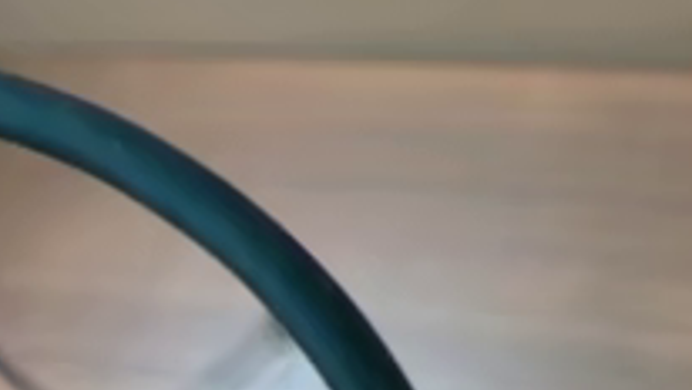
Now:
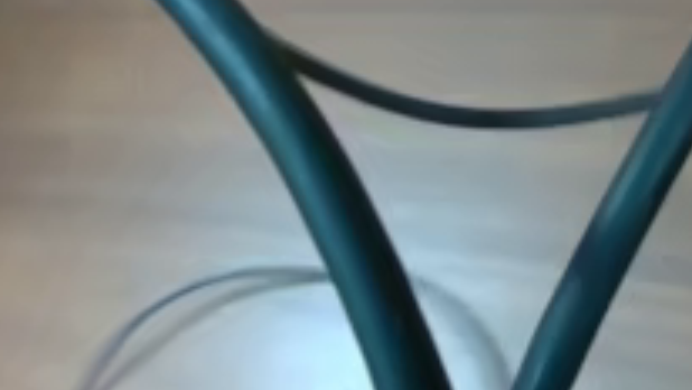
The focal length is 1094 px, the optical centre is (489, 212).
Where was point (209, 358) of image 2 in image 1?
out of view
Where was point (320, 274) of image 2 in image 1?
out of view
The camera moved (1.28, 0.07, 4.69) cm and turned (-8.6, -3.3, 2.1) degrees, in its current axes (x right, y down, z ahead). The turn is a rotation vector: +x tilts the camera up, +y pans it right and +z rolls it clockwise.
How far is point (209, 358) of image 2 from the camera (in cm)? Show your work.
Match in image 1: out of view, so can't triangulate
Estimated depth ≈ 55.5 cm
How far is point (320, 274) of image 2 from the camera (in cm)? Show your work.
Match in image 1: out of view, so can't triangulate
Estimated depth ≈ 55.2 cm
